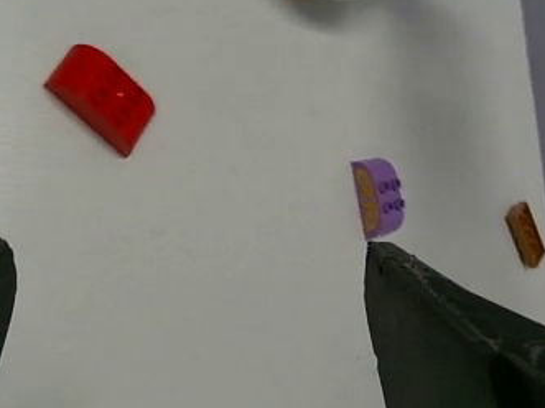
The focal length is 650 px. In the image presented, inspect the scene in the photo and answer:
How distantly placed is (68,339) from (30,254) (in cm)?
5.0

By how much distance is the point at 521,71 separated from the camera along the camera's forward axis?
0.762 metres

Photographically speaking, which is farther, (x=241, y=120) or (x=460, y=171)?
(x=460, y=171)

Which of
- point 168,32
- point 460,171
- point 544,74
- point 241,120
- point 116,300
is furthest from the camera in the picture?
point 544,74

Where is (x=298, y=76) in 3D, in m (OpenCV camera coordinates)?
(0.019, -0.096, 0.486)

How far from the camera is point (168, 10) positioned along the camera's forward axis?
40.4 cm

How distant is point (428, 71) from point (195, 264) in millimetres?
335

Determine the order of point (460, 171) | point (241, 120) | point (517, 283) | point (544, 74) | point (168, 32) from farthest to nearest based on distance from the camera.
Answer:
point (544, 74) > point (517, 283) > point (460, 171) > point (241, 120) > point (168, 32)

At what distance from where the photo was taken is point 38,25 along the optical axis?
0.338m

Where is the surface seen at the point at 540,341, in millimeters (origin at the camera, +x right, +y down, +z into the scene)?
(36, 18, 91)

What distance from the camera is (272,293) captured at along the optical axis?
0.443 m

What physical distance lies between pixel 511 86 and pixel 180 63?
18.32 inches

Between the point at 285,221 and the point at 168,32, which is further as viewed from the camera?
the point at 285,221

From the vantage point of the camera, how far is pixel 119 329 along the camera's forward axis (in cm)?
35.5

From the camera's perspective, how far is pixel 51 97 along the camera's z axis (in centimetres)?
34.0

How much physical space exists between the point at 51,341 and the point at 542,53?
2.356 ft

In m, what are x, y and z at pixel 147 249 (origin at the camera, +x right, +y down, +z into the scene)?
(-0.073, 0.026, 0.374)

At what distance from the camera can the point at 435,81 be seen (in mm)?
627

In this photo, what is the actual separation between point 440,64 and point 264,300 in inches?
12.87

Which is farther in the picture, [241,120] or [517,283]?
[517,283]

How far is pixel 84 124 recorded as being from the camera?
1.156 feet

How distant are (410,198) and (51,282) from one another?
0.341 meters

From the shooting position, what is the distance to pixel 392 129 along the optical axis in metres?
0.565
